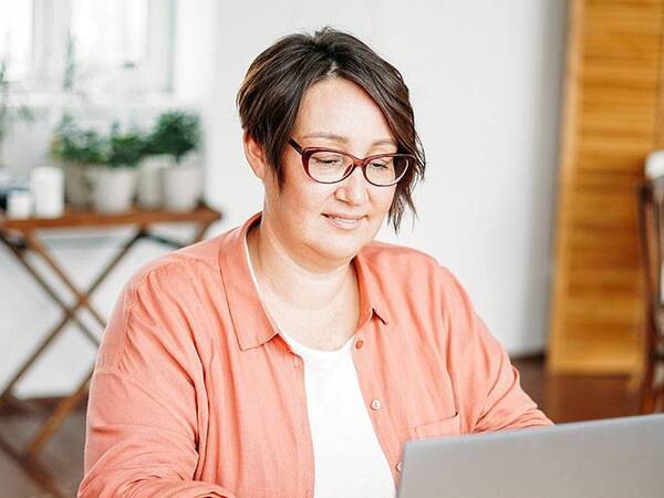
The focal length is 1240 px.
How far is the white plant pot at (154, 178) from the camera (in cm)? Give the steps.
Edges: (158, 155), (145, 208)
Physical size ≈ 18.6 cm
Apparent size = √((158 − 145)² + (208 − 155)²) = 55 px
Depth = focal length × physical size ÷ apparent size = 1240 × 18.6 ÷ 55 = 419.3 cm
